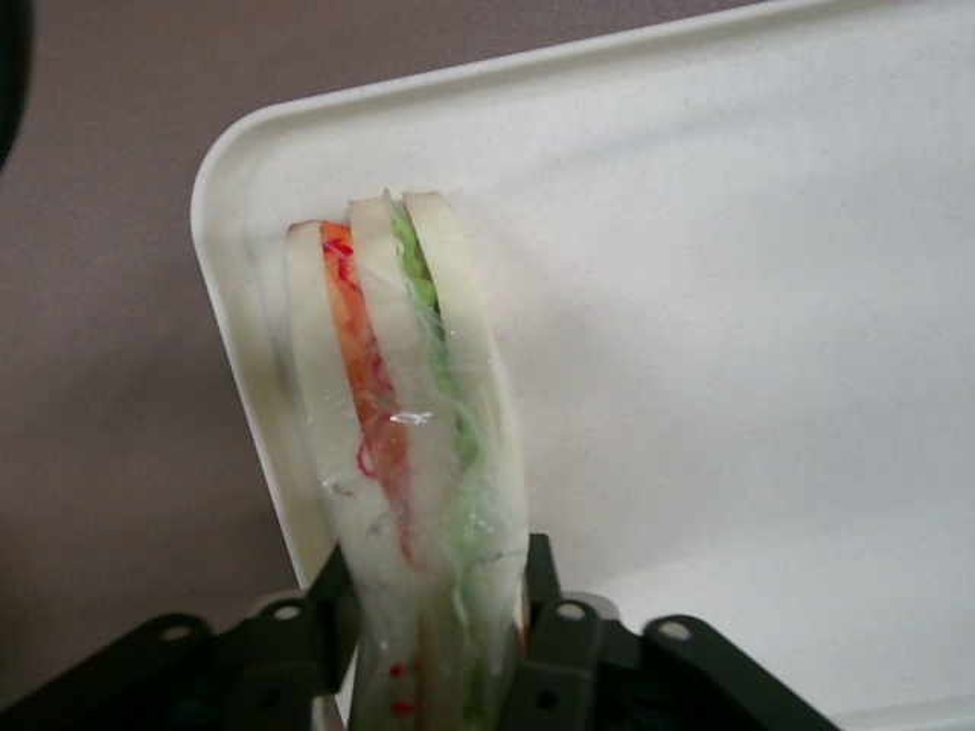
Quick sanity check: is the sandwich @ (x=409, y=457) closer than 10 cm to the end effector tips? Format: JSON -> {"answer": true}
